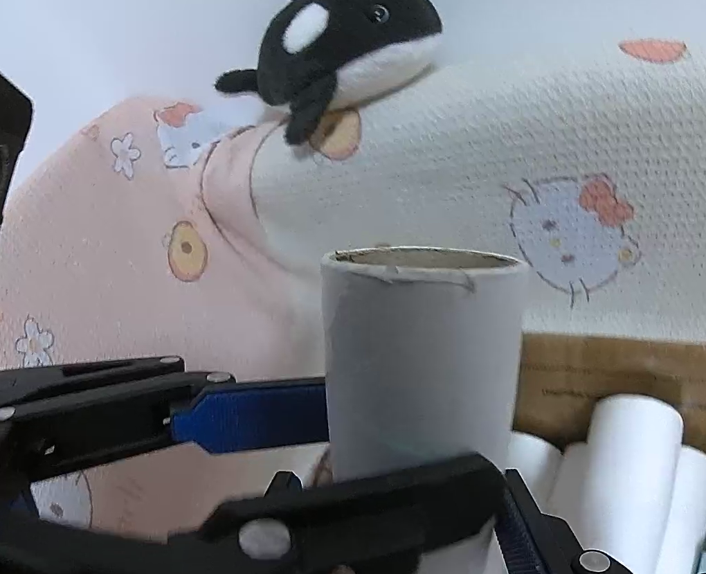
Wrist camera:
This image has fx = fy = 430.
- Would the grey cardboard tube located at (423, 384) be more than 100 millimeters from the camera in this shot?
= No.
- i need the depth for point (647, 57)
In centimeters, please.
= 20.4
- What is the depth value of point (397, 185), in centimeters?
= 34.4
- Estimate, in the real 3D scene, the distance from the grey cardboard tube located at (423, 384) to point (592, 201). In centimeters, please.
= 27.4
